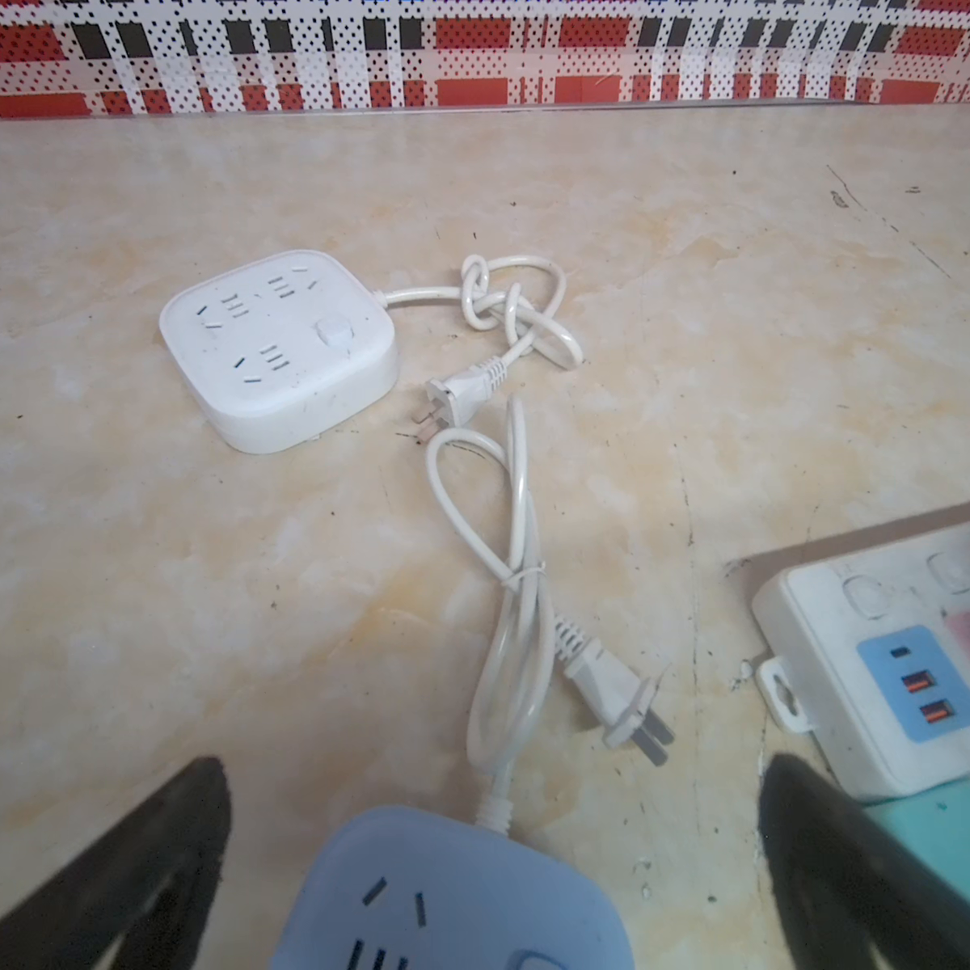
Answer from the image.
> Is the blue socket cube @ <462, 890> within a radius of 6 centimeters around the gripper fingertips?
No
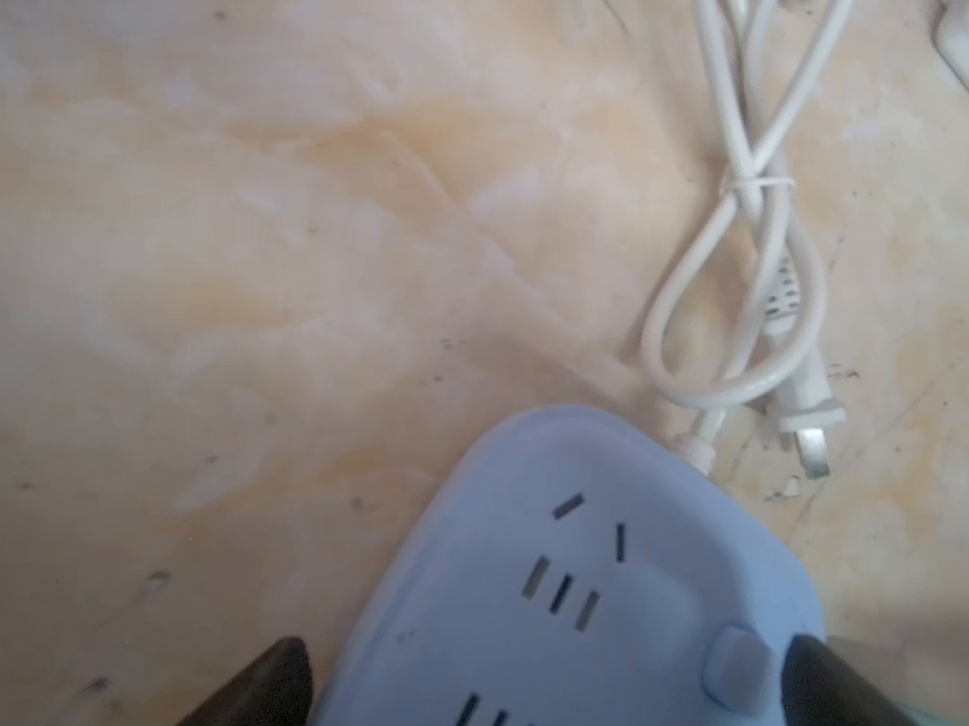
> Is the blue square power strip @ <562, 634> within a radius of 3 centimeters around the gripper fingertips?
Yes
